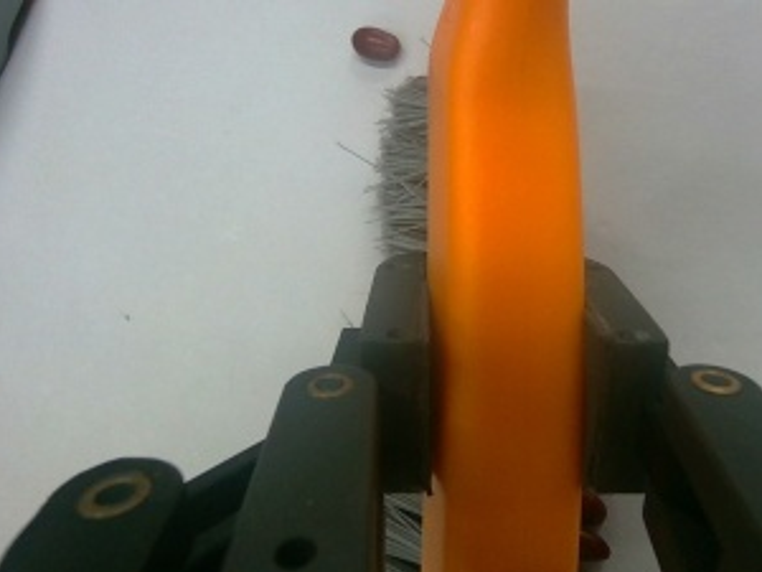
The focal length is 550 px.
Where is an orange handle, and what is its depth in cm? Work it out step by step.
Location: (504, 174)
Endpoints: (432, 304), (581, 306)
Apparent span = sqrt((581 - 432)**2 + (306 - 304)**2) = 149 px
True span ~ 2.2 cm
Distance = focal length * true span / apparent span = 550 * 2.2 / 149 = 8.1 cm
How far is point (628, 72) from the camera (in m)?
0.139
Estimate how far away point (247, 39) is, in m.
0.181
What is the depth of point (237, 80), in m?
0.179
